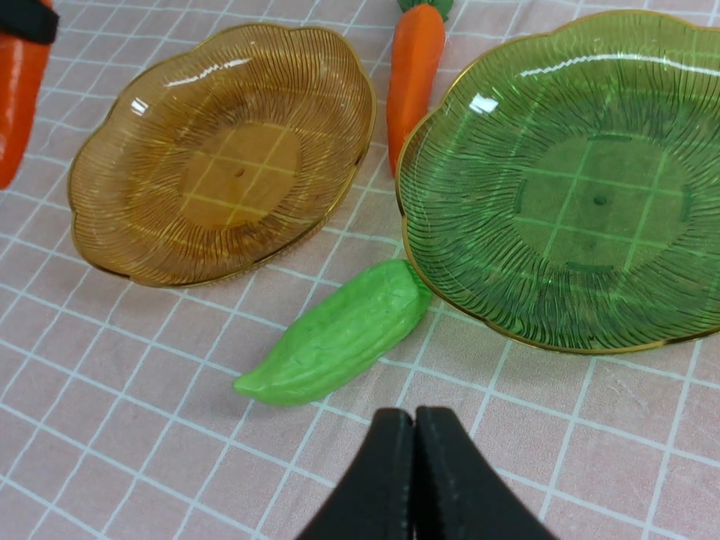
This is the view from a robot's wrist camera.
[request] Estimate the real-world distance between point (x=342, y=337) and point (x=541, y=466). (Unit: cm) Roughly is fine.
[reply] 13 centimetres.
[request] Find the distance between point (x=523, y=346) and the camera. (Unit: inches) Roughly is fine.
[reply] 15 inches.
